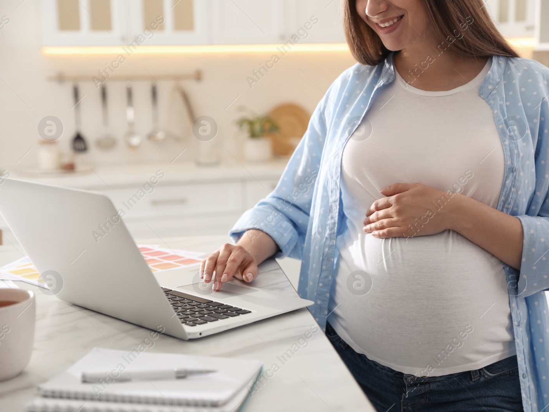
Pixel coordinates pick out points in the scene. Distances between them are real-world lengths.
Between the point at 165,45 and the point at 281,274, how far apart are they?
204 cm

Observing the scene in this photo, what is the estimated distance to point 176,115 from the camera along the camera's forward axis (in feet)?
9.88

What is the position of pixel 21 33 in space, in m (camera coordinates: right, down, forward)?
(-1.29, -0.88, 2.78)

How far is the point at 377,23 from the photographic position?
109 cm

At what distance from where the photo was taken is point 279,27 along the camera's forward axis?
9.28 ft

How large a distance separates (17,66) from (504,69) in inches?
99.2

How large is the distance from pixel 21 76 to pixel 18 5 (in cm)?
35

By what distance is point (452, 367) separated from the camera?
92 cm

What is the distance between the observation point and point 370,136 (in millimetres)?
1079

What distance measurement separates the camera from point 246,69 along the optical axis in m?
3.08

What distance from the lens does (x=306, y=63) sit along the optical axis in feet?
10.5

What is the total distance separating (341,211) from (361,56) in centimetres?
35

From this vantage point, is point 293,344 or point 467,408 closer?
point 293,344

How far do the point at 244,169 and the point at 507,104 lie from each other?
1785mm

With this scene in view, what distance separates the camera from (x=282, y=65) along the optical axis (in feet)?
10.3

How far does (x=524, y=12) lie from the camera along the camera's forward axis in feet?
9.22

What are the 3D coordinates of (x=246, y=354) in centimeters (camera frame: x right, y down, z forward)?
(-4, 19, 68)

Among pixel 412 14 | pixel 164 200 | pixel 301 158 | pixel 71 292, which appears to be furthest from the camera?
pixel 164 200

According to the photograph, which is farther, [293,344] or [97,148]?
[97,148]

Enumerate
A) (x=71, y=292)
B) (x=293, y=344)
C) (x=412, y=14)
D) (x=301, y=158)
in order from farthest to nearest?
(x=301, y=158) > (x=412, y=14) > (x=71, y=292) > (x=293, y=344)

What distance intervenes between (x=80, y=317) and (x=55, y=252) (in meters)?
0.10

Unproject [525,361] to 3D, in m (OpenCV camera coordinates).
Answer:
(0.43, 0.27, 0.93)

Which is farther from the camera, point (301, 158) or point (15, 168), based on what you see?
point (15, 168)
